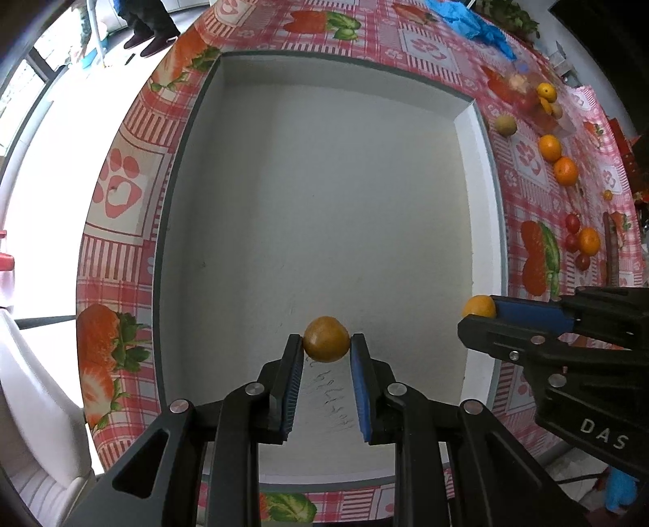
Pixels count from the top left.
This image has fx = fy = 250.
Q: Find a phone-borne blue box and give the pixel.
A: no phone-borne blue box in view
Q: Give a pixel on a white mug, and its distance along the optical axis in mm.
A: can't see any white mug
Q: Do you see a kumquat anywhere? Answer yes or no.
A: yes
Q: Point to a white box.
A: column 480, row 170
